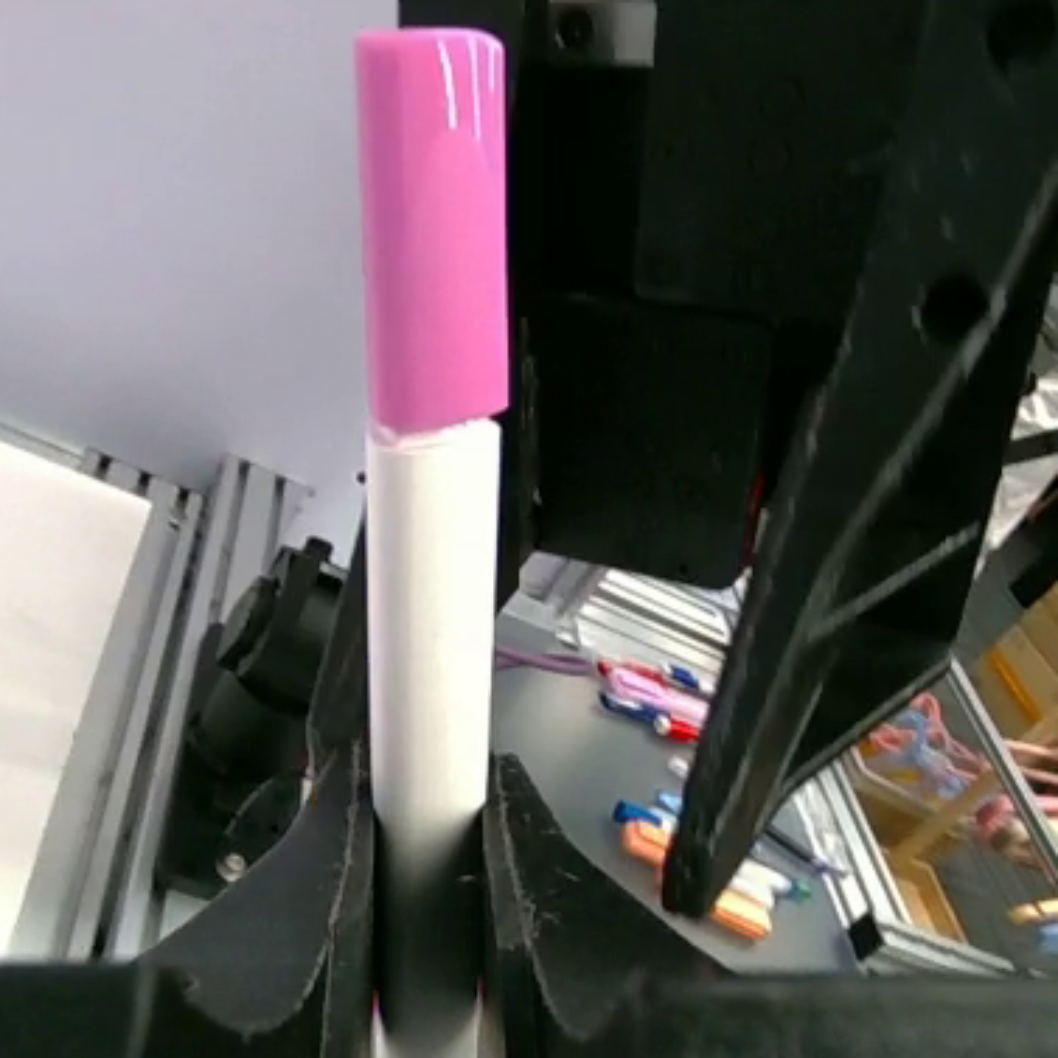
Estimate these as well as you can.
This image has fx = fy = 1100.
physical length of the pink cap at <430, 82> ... 1.2 in
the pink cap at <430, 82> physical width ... 0.5 in
